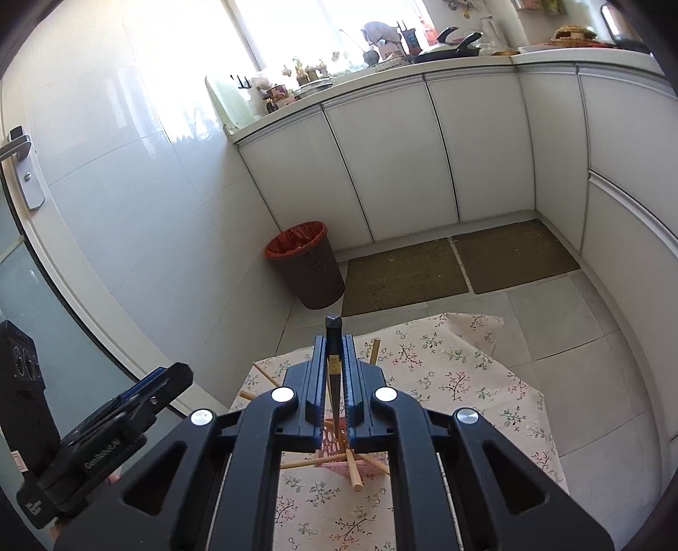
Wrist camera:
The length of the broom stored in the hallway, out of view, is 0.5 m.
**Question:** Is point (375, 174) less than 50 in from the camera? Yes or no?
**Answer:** Yes

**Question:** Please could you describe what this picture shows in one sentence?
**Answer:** A gripper holds a stick upright over a pink holder with wooden sticks on a floral cloth, on the tiled floor of a kitchen with white cabinets, brown mats and a waste bin.

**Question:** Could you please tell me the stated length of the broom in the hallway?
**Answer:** 0.5 m

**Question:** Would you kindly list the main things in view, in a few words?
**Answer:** Gripper, sticks, pink holder, floral cloth, bin, mats, cabinets

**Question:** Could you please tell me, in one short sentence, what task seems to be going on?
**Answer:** The gripper seems to be picking up or placing a stick at a pink holder.

